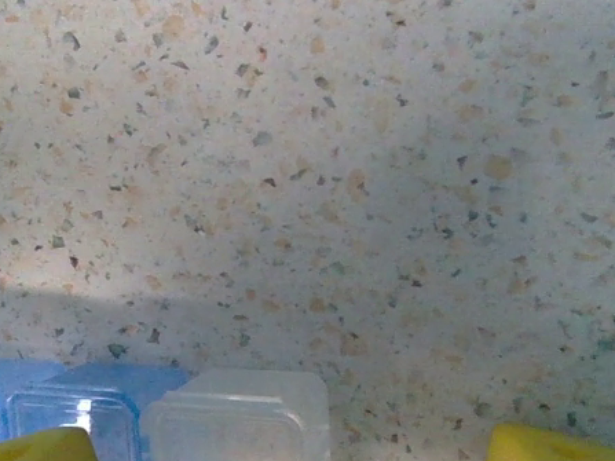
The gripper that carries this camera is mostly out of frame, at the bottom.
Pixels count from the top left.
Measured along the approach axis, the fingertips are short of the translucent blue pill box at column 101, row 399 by 0.5 cm.
